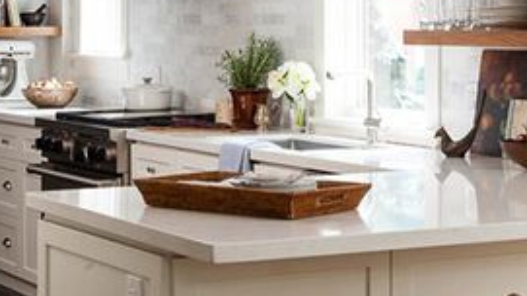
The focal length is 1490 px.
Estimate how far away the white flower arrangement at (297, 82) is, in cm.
608.6
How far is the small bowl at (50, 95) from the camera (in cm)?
810.2
